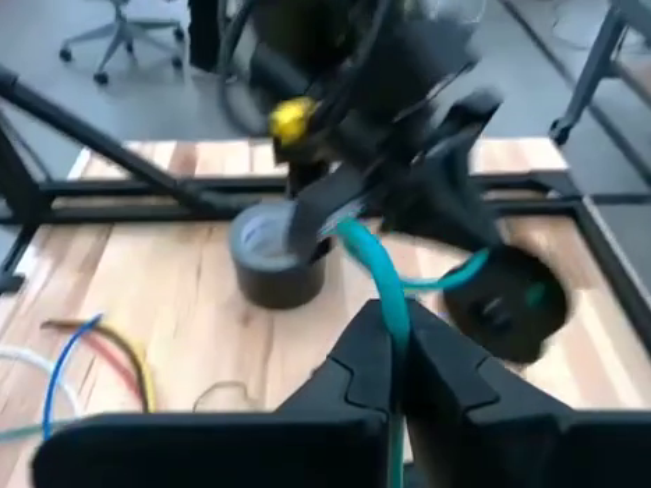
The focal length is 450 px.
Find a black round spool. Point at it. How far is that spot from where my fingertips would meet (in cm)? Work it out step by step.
Where the fingertips would meet: pixel (390, 323), depth ≈ 10.9 cm
Black round spool: pixel (508, 307), depth ≈ 24.6 cm
Ahead = object depth − fingertip depth = 24.6 − 10.9 = 13.7 cm
Right of the fingertips ≈ 7.8 cm
Down from the fingertips ≈ 1.4 cm
Straight-line distance = √(ahead² + right² + down²) = √(13.7² + 7.8² + 1.4²) = 15.8 cm
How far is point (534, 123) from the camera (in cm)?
229.4
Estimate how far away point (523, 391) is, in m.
0.063
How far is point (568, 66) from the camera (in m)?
2.740
